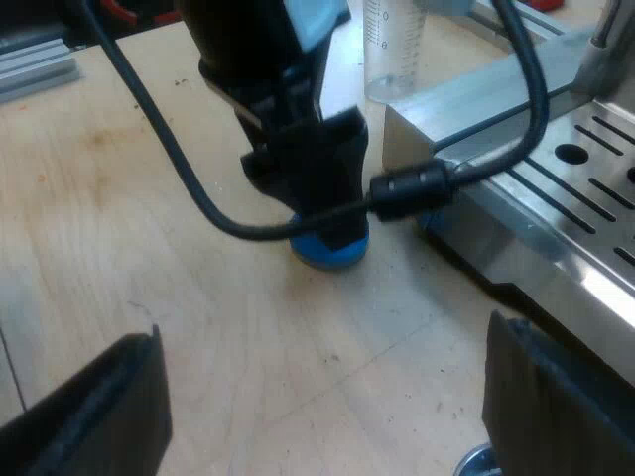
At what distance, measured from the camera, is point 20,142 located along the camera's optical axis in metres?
0.462

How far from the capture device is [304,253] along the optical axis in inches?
14.42

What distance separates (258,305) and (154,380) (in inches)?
9.29

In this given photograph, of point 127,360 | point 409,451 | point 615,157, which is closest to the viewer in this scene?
point 127,360

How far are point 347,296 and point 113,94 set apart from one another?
287 millimetres

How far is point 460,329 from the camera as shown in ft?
1.103

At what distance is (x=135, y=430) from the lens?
0.104m

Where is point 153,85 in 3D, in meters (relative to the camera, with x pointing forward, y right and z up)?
(0.513, -0.145, 0.137)

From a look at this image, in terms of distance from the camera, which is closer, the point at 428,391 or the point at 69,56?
the point at 428,391

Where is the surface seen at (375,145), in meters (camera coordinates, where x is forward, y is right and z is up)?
(0.454, 0.037, 0.078)

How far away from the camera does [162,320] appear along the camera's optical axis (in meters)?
0.344

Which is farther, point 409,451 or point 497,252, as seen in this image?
point 497,252

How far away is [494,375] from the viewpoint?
111mm

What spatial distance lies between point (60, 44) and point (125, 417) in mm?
513

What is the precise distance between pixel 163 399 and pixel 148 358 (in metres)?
0.013

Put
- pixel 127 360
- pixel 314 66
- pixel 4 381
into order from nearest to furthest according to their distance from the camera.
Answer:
1. pixel 127 360
2. pixel 314 66
3. pixel 4 381

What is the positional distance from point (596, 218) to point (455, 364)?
4.12 inches

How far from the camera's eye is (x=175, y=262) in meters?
0.375

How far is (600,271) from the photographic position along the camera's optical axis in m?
0.293

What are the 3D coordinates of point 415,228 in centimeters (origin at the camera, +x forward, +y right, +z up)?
(39.1, 5.8, 1.3)

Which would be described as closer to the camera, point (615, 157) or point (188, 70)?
point (615, 157)

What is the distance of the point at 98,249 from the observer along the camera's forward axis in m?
0.384

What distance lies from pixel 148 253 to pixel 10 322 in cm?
8.5
